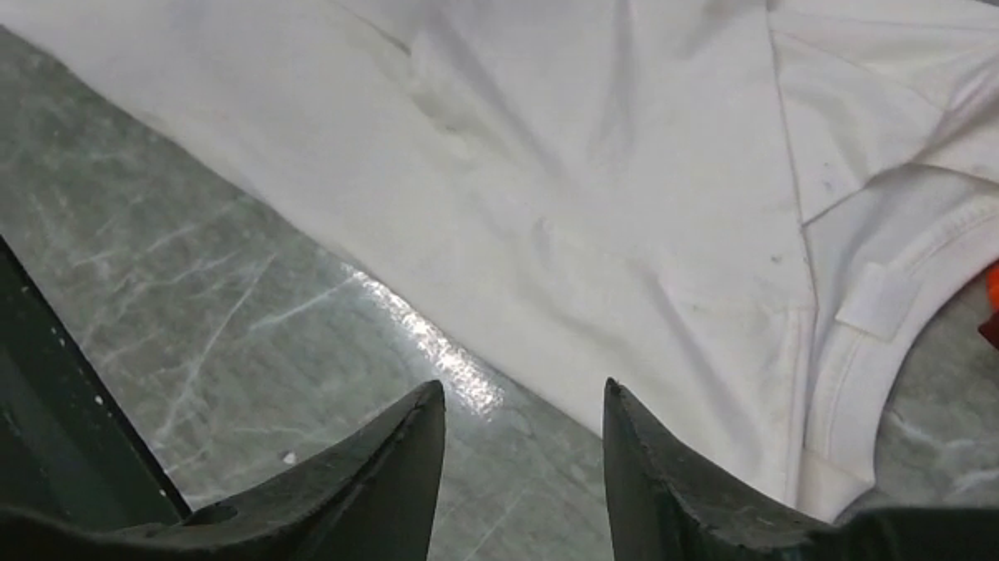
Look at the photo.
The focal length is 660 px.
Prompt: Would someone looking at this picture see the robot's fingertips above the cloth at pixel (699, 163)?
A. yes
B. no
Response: B

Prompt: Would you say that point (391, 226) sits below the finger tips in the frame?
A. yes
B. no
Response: B

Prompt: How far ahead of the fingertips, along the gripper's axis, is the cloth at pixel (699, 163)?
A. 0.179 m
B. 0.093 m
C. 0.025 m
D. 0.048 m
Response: A

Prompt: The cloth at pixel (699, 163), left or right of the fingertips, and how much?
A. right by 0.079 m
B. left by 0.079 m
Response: A

